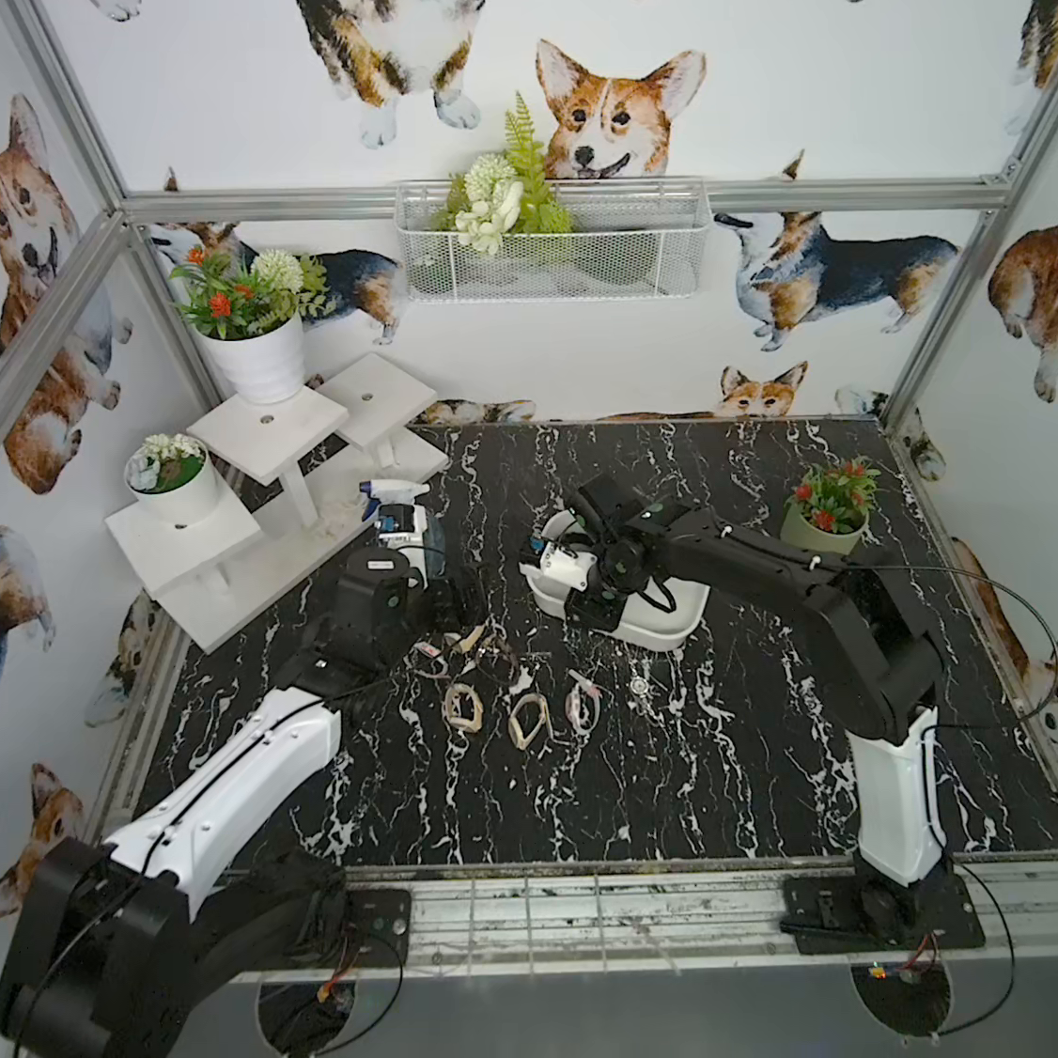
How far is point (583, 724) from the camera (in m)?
0.892
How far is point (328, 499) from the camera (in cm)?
112.3
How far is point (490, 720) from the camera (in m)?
0.904
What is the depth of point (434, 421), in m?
1.275
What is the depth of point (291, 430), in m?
0.925
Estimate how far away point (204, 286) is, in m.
0.841
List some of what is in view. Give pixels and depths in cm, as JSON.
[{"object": "beige slim strap watch", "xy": [523, 739], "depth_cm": 85.7}, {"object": "large white pot red flowers", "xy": [248, 318], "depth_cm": 86.1}, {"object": "white tiered plant stand", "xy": [300, 468], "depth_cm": 101.3}, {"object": "small white pot white flowers", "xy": [172, 476], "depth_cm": 85.9}]
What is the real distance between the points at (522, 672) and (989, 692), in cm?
61.8
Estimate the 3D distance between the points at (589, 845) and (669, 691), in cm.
21.8
